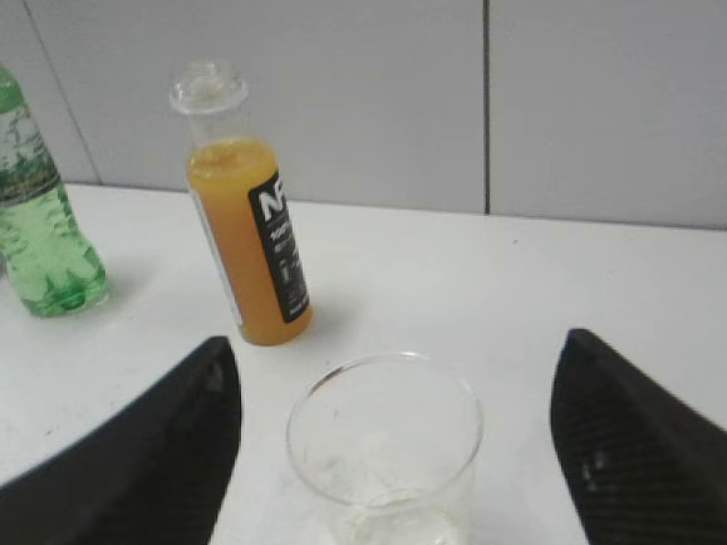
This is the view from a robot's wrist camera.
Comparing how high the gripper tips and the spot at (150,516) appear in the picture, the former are higher.
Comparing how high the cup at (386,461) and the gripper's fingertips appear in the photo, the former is lower.
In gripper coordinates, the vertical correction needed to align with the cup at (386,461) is 15 cm down.
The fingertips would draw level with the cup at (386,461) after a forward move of 14 cm.
